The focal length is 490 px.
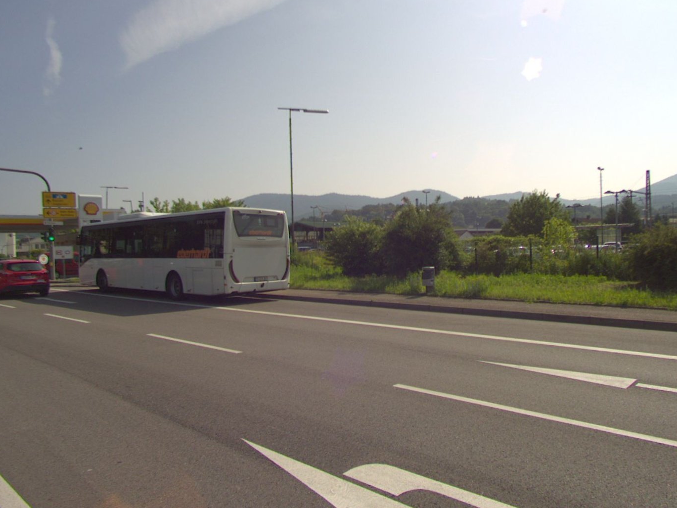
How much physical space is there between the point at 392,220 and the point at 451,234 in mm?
2292

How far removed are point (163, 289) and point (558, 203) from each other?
3203 cm

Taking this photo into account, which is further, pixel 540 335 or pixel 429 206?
pixel 429 206

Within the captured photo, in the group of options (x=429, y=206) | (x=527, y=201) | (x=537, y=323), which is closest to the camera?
(x=537, y=323)

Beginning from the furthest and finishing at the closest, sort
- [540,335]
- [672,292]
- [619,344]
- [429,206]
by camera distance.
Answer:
[429,206]
[672,292]
[540,335]
[619,344]

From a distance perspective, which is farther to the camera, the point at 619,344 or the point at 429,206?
the point at 429,206

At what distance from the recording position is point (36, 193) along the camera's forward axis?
97.9ft

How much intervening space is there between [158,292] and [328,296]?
20.5 ft

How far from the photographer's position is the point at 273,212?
16.3 m

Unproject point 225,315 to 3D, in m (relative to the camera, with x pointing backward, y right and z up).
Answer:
(-13.12, -2.94, -1.56)

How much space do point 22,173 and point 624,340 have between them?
31948 mm

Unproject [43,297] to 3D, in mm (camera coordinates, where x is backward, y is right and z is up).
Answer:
(-21093, -12189, -1739)

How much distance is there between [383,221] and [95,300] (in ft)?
36.7

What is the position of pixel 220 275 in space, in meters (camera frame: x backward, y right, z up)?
(-15.19, -3.58, -0.63)

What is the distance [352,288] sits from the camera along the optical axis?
666 inches

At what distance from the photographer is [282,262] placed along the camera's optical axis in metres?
16.5

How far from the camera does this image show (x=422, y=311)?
509 inches

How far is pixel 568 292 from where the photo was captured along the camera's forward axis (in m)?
12.9

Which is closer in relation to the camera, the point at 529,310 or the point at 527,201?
the point at 529,310

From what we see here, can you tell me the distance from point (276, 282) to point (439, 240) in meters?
6.26

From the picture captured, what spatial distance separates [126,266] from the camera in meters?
19.6

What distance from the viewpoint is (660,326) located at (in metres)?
9.23

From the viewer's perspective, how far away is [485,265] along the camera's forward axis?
19090 mm
